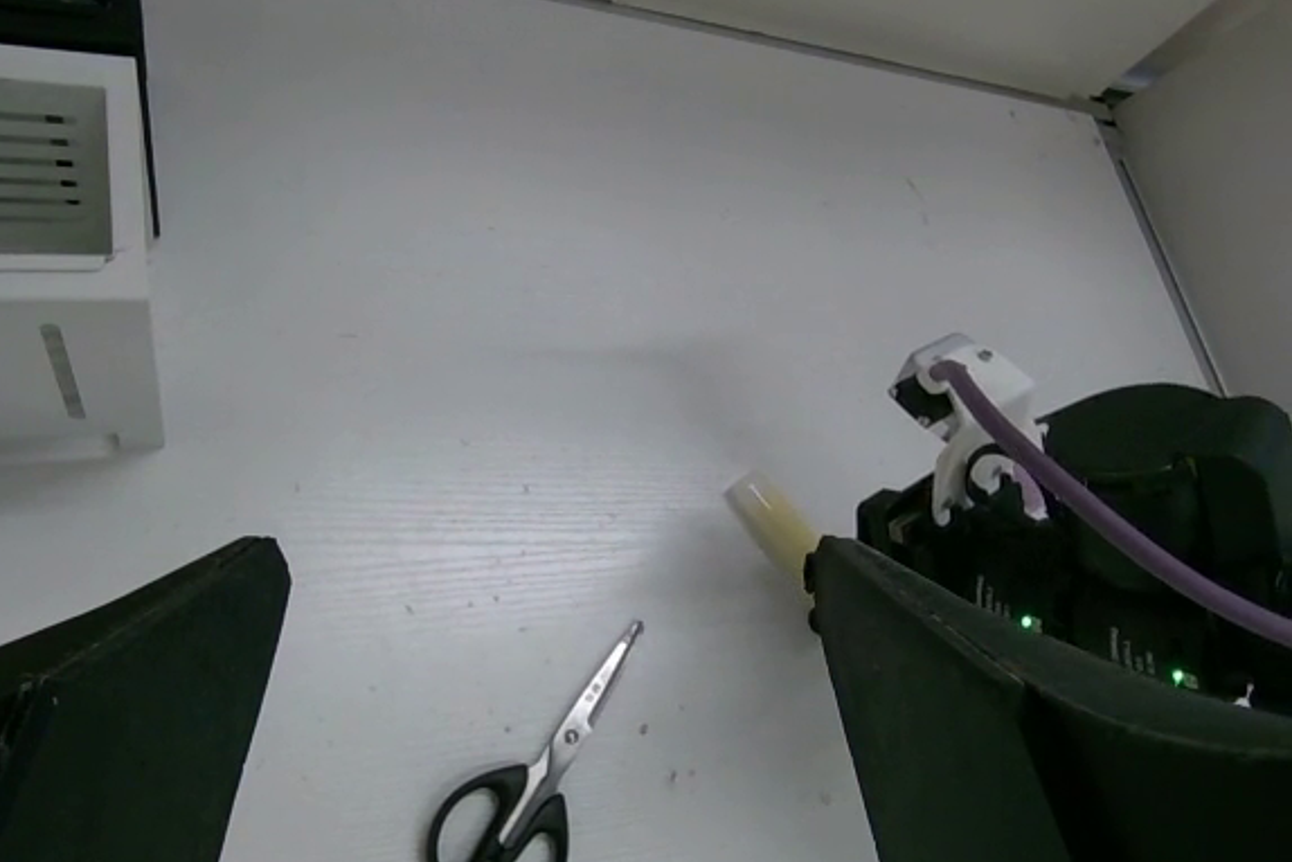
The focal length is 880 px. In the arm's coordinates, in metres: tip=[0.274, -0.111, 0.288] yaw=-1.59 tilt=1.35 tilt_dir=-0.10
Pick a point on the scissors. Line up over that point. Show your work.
Scissors: at (523, 788)
Spot straight below the gripper: (346, 751)
Error right in the image ≈ 0.081 m
Error up in the image ≈ -0.013 m
Image right, in the arm's axes = (cos(yaw), sin(yaw)) = (cos(-1.59), sin(-1.59)) = (-0.019, -1.000)
Image up, in the arm's axes = (-sin(yaw), cos(yaw)) = (1.000, -0.019)
Move = error right * image right + error up * image up = 0.081 * (-0.019, -1.000) + (-0.013) * (1.000, -0.019) = (-0.015, -0.081) m
Goal = tip + move = (0.274, -0.111) + (-0.015, -0.081) = (0.259, -0.192) m
Length of the move = sqrt((-0.015)^2 + (-0.081)^2) = 0.082 m
Lined up before moving (within 0.02 m)? 0.082 >= 0.02, so no
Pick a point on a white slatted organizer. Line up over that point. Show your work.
White slatted organizer: at (3, 298)
Spot straight below the gripper: (346, 751)
Error right in the image ≈ -0.136 m
Error up in the image ≈ 0.117 m
Image right, in the arm's axes = (cos(yaw), sin(yaw)) = (cos(-1.59), sin(-1.59)) = (-0.019, -1.000)
Image up, in the arm's axes = (-sin(yaw), cos(yaw)) = (1.000, -0.019)
Move = error right * image right + error up * image up = -0.136 * (-0.019, -1.000) + 0.117 * (1.000, -0.019) = (0.120, 0.134) m
Goal = tip + move = (0.274, -0.111) + (0.120, 0.134) = (0.394, 0.023) m
Length of the move = sqrt(0.120^2 + 0.134^2) = 0.180 m
Lined up before moving (within 0.02 m)? 0.180 >= 0.02, so no
